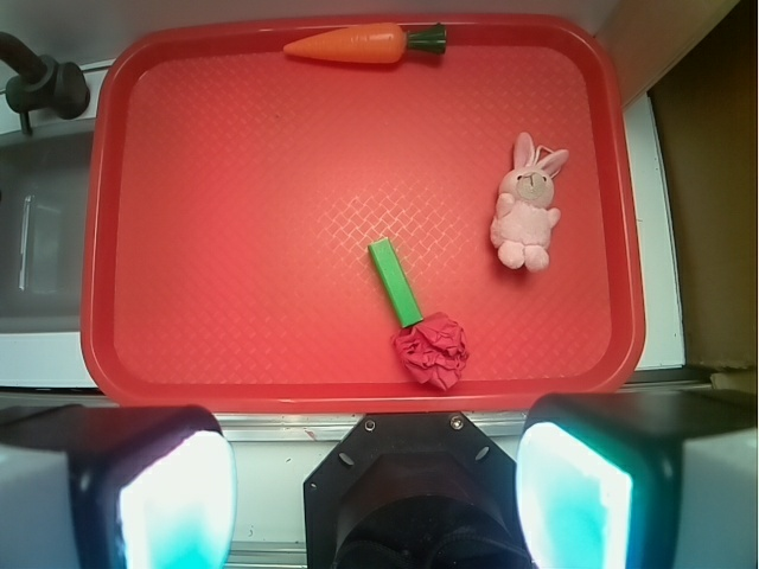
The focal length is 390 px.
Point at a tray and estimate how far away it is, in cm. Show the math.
Pixel: (238, 238)
Edges: (88, 219), (633, 210)
Size in the image = sqrt((633 - 88)^2 + (219 - 210)^2) = 545 px
Real size: about 43.0 cm
Distance = focal length * real size / size in the image = 390 * 43.0 / 545 = 30.8 cm
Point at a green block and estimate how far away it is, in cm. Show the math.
Pixel: (394, 282)
Edges: (377, 240), (413, 324)
Size in the image = sqrt((413 - 377)^2 + (324 - 240)^2) = 91 px
Real size: about 6.4 cm
Distance = focal length * real size / size in the image = 390 * 6.4 / 91 = 27.4 cm
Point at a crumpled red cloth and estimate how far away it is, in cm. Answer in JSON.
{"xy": [431, 350], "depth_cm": 26.4}
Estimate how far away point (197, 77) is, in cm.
32.6
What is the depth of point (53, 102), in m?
0.332
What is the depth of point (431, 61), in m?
0.315
